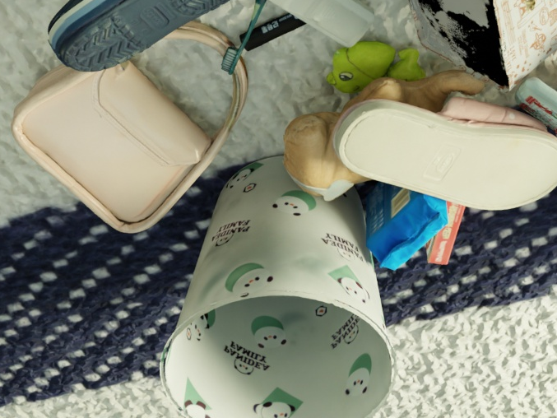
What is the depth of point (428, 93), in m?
0.77
